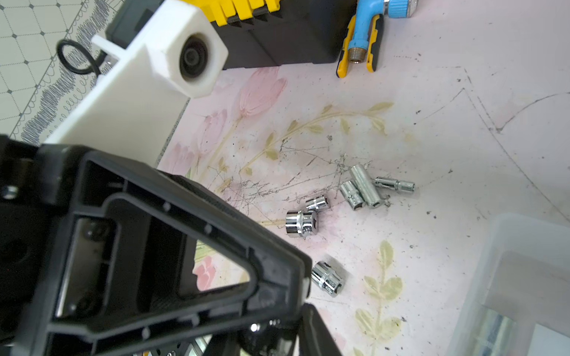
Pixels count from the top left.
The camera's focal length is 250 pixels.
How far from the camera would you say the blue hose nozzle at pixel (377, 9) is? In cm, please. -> 33.1 centimetres
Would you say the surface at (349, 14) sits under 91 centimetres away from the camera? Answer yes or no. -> yes
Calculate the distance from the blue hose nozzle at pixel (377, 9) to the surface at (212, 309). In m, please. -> 0.377 metres
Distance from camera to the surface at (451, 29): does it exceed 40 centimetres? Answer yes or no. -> no
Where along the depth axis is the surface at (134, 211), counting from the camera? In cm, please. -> 8.9 centimetres
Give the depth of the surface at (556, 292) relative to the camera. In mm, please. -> 194 millimetres
